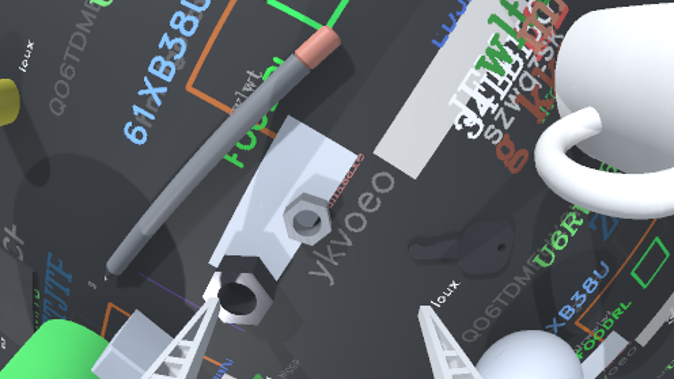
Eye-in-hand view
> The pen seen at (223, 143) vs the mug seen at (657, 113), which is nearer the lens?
The mug.
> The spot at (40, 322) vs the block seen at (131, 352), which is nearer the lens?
The block seen at (131, 352).
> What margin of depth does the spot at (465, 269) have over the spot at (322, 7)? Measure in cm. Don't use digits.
Three centimetres.
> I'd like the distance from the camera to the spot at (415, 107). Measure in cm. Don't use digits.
Twelve centimetres.
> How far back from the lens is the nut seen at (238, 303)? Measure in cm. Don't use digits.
Fourteen centimetres.
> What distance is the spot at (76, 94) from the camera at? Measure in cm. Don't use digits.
Twelve centimetres.
